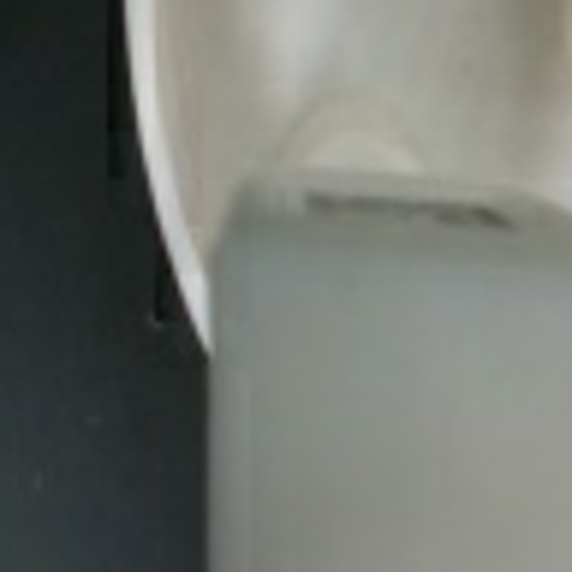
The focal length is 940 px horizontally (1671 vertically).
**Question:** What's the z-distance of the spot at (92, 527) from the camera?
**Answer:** 0.179 m

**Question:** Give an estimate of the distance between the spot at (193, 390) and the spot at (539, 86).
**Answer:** 0.069 m

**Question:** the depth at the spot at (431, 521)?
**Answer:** 0.073 m

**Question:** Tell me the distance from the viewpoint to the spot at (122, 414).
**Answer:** 0.176 m

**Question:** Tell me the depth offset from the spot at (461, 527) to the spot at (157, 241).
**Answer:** 0.098 m

